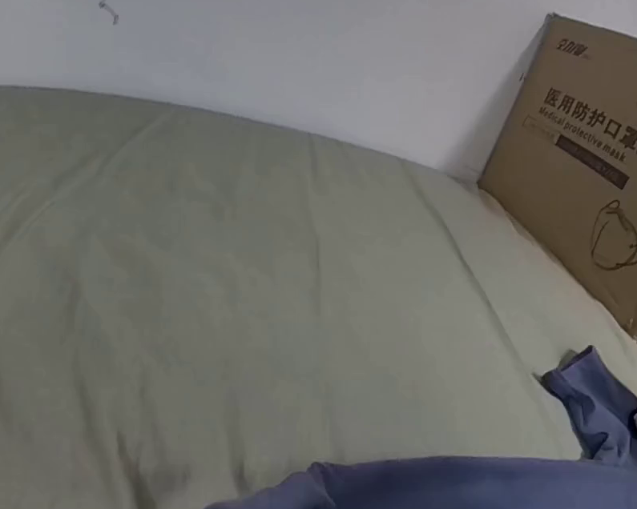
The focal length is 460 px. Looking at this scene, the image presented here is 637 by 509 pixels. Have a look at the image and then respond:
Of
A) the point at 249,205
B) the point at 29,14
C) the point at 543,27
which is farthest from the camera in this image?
the point at 543,27

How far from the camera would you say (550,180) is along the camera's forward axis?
92.6 cm

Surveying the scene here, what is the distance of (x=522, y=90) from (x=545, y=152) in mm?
197

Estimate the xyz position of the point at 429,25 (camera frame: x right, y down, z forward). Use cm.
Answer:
(24.9, -51.0, 92.2)

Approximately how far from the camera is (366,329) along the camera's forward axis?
38.5 centimetres

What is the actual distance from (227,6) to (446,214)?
0.570 meters

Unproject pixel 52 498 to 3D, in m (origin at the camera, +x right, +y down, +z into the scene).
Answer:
(-0.127, 0.114, 0.170)

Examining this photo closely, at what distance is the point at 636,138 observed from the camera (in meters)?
0.726

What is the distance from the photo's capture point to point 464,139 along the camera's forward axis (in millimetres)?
1098

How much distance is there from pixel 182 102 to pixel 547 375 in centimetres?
81.4

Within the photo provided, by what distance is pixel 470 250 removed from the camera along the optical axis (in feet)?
2.175

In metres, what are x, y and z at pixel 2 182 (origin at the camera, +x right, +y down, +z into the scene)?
(-0.330, -0.090, 0.406)

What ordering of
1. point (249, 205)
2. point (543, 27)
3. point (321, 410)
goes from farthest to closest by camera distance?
point (543, 27) > point (249, 205) > point (321, 410)

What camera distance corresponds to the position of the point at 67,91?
0.769m

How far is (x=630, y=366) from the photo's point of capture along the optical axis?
0.557 m

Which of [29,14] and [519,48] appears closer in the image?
[29,14]

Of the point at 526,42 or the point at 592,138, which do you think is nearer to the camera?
the point at 592,138

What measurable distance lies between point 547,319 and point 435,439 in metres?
0.349

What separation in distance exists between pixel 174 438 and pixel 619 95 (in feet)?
3.198

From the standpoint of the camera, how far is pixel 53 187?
1.397 ft

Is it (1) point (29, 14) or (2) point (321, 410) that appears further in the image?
(1) point (29, 14)

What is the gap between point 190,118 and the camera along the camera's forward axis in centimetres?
78.3

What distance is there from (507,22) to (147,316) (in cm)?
104.9
